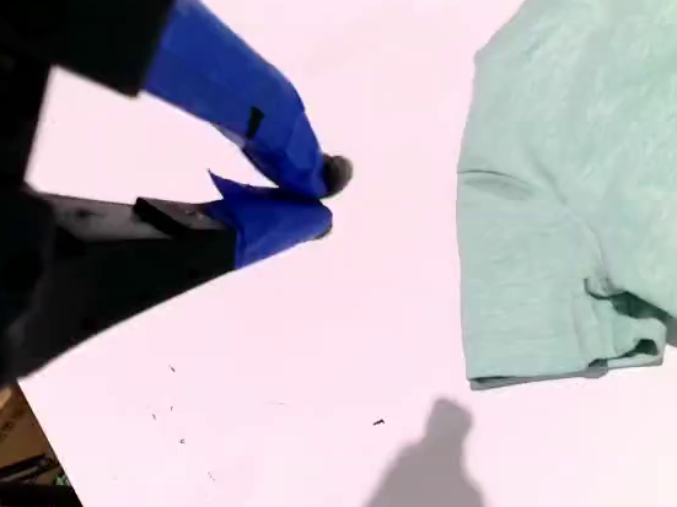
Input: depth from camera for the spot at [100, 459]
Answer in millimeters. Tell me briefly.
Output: 301 mm, roughly.
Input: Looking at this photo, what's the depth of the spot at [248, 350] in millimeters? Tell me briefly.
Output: Around 254 mm.
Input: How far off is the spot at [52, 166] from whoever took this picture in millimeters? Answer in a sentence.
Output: I'd say 434 mm.
